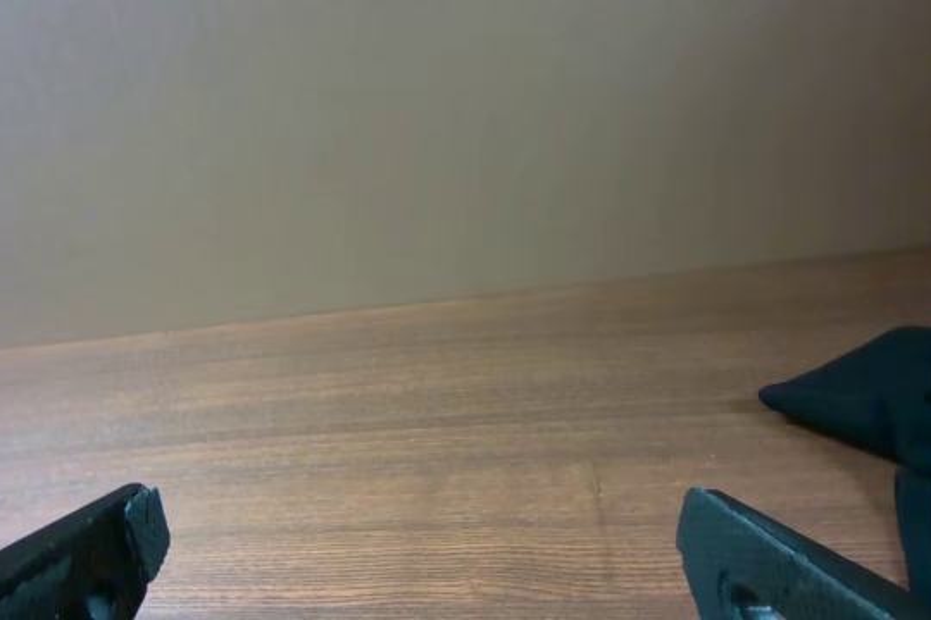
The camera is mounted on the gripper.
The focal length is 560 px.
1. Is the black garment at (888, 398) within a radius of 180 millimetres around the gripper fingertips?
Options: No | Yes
No
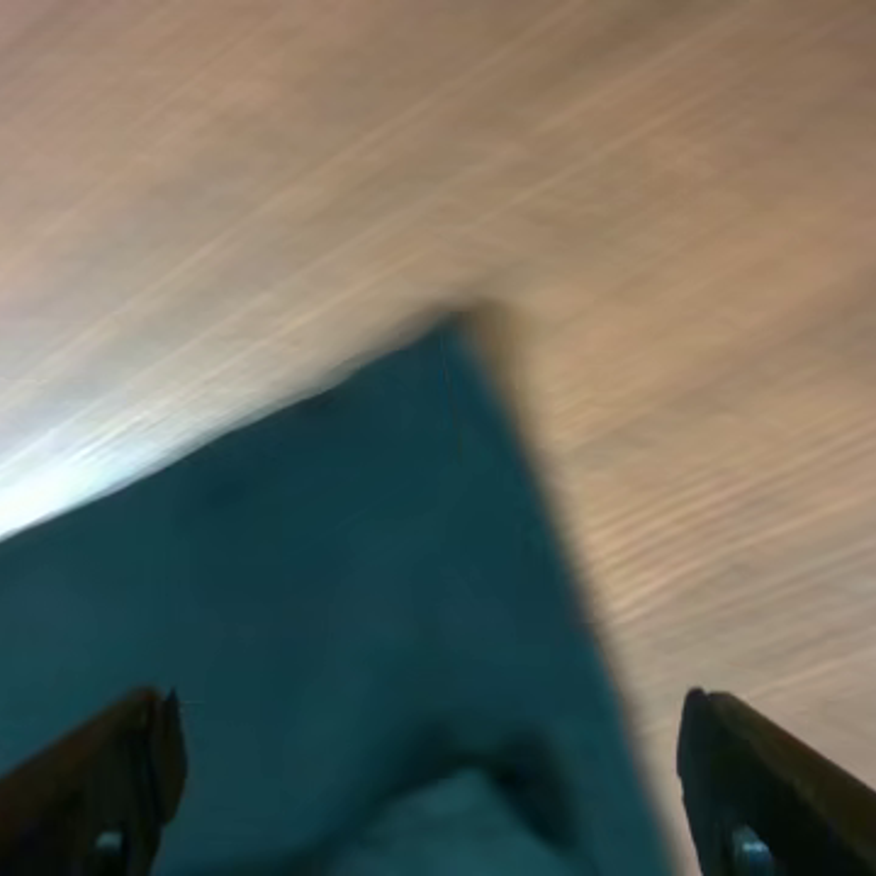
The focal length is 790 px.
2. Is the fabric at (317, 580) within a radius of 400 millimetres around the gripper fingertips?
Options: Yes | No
Yes
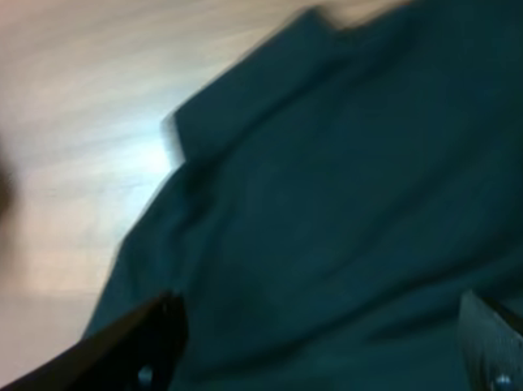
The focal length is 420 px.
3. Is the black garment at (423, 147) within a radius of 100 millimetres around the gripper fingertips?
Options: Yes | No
No
